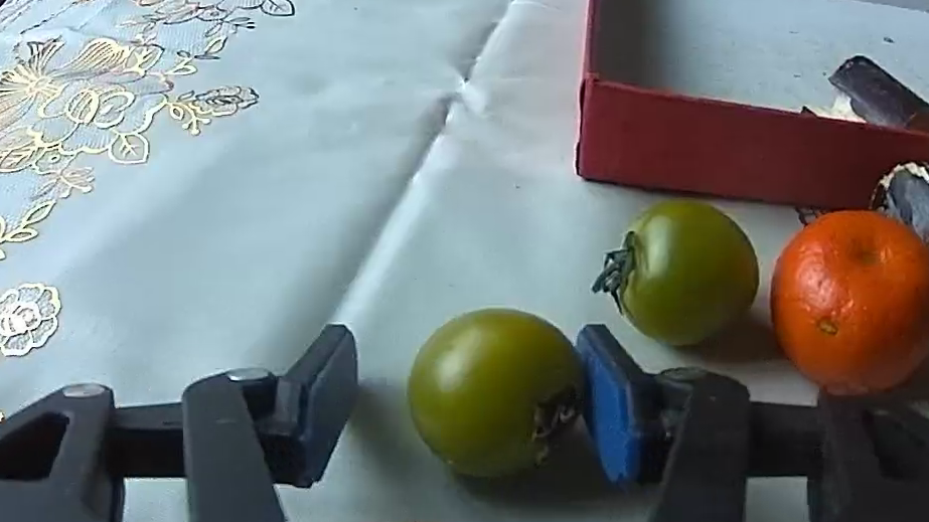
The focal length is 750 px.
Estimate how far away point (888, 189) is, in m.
0.189
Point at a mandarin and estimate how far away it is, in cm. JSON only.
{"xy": [855, 297], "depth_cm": 14.9}
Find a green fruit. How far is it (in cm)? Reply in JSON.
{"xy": [491, 387], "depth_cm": 13.3}
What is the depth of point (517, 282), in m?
0.195
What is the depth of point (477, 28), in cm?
32.0
